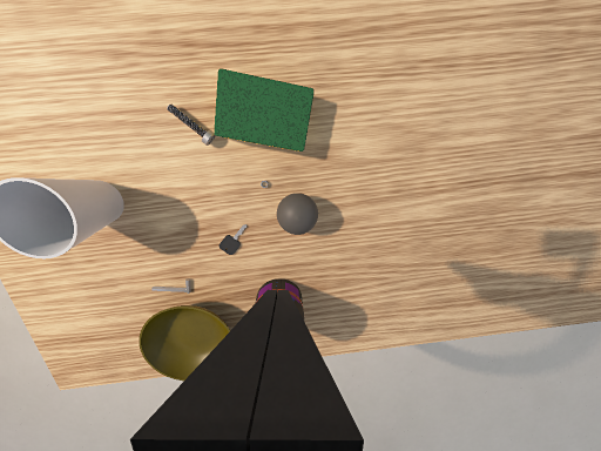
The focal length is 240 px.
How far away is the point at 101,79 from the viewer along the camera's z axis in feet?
0.94

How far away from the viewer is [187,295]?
1.248 feet

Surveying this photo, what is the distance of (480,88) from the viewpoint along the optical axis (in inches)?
12.47

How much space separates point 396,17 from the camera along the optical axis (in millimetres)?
287

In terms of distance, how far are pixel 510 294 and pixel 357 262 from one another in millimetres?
287

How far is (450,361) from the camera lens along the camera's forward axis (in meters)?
1.69

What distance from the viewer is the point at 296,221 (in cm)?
29.6

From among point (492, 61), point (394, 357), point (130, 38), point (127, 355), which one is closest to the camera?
point (130, 38)

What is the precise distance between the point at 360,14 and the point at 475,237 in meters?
0.36

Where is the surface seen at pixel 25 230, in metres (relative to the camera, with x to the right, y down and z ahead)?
(-0.304, 0.006, 0.262)

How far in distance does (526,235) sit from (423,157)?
228 mm

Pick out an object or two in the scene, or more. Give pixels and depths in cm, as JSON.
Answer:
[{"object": "hex key", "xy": [175, 289], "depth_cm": 36.9}, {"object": "bowl", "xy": [180, 340], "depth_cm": 40.0}, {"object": "sponge", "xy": [262, 110], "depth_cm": 27.7}, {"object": "cup", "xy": [47, 217], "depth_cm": 28.6}, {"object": "bolt", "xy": [193, 125], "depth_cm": 29.6}, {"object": "ball", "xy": [297, 214], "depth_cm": 29.4}]

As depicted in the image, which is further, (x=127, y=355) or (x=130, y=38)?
(x=127, y=355)

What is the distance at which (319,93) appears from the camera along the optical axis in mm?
307

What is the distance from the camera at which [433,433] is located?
1913 mm

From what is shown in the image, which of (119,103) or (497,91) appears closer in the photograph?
(119,103)

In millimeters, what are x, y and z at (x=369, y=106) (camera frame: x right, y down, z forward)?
(91, -158, 315)

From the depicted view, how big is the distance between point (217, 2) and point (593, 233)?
25.60 inches
